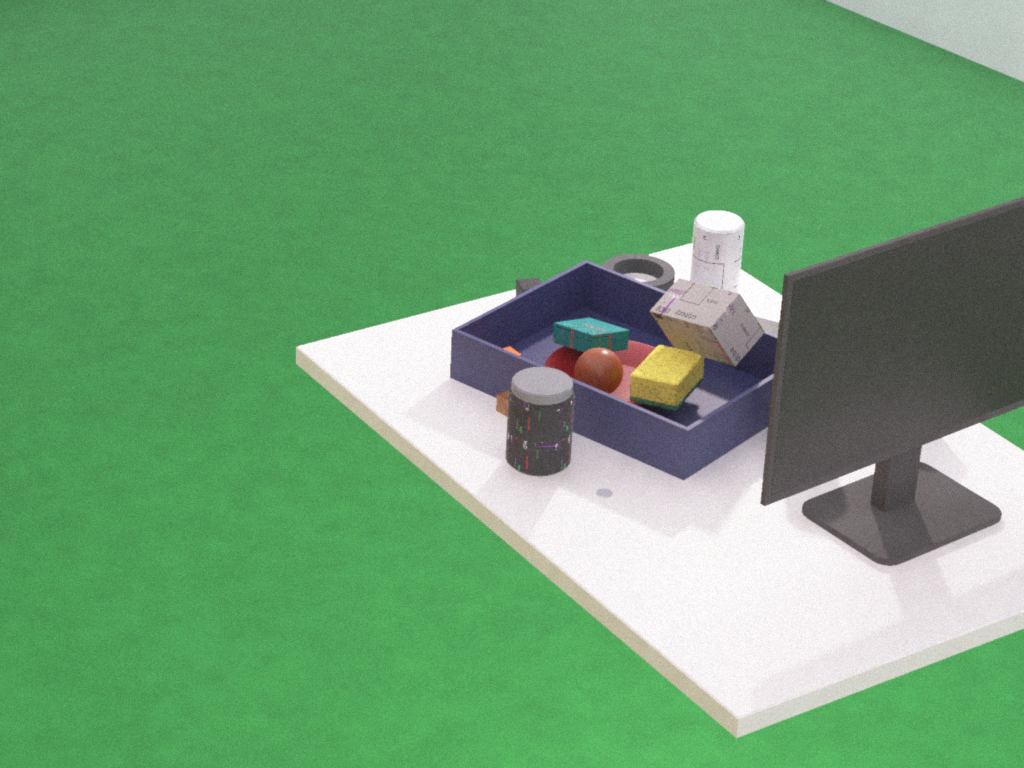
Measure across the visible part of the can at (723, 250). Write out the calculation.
Real size ≈ 7.2 cm
Edges: (692, 248), (741, 252)
Apparent size = √((741 - 692)² + (252 - 248)²) = 49 px
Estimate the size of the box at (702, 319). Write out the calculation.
Real size ≈ 15.2 cm
Edges: (655, 305), (760, 336)
Apparent size = √((760 - 655)² + (336 - 305)²) = 109 px
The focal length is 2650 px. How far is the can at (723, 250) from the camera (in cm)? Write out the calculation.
Depth = focal length · real size / apparent size = 2650 · 7.2 / 49 = 389.4 cm
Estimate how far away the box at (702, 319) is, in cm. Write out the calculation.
Depth = focal length · real size / apparent size = 2650 · 15.2 / 109 = 369.5 cm
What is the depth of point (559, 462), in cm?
343.6
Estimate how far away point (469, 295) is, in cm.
565.4
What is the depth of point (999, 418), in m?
5.285
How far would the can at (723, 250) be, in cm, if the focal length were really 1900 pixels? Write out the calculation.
Depth = focal length · real size / apparent size = 1900 · 7.2 / 49 = 279.2 cm
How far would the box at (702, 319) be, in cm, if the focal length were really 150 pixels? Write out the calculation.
Depth = focal length · real size / apparent size = 150 · 15.2 / 109 = 20.9 cm
